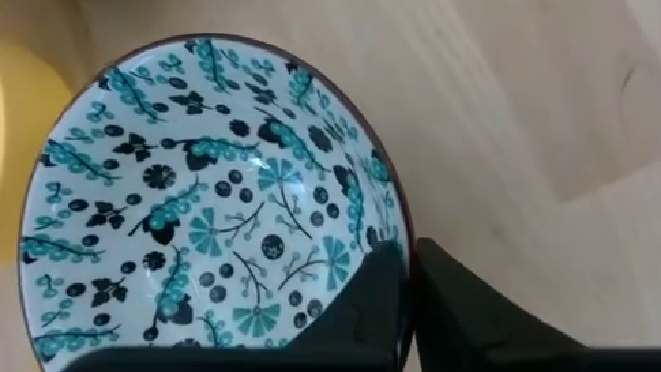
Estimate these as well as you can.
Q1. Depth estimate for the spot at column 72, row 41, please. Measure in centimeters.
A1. Approx. 18.9 centimeters.

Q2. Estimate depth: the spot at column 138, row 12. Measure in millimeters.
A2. Approx. 181 millimeters.

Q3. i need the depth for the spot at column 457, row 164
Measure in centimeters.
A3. Approx. 14.6 centimeters.

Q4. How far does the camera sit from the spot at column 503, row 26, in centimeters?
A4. Approx. 14.3 centimeters.

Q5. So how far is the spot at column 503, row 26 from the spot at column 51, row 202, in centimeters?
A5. Approx. 15.2 centimeters.

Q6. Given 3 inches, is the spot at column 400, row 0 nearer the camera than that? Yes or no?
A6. No.

